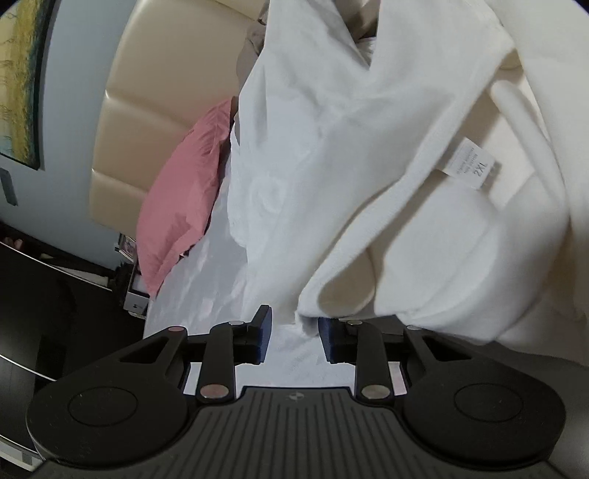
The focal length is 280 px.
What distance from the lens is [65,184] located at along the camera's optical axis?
3.924 feet

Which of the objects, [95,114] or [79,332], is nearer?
[95,114]

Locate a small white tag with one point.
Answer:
(472, 165)

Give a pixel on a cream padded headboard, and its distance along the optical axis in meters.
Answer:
(147, 110), 0.817 meters

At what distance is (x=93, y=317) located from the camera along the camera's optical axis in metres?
1.685

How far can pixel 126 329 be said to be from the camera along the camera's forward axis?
5.943ft

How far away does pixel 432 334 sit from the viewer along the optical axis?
0.089m

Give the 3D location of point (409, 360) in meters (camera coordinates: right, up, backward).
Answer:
(0.039, -0.039, -0.085)

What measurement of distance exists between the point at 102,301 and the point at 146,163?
56.72 inches

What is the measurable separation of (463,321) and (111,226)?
5.682ft

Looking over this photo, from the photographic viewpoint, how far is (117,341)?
1731mm

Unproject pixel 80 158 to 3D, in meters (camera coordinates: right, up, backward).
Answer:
(-1.155, 0.475, -1.062)

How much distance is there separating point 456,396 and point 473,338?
50 mm

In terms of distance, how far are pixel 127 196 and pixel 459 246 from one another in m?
1.429

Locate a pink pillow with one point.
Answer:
[183,192]

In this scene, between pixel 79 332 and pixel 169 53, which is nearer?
pixel 169 53

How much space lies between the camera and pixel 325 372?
0.514ft

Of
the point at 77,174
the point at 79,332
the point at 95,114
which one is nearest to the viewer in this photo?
the point at 95,114

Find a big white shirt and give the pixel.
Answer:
(331, 165)

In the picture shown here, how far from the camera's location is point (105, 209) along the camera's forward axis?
1.240 m

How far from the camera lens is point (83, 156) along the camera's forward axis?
1.062 m

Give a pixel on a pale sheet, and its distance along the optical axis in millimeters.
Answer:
(206,294), 431 millimeters
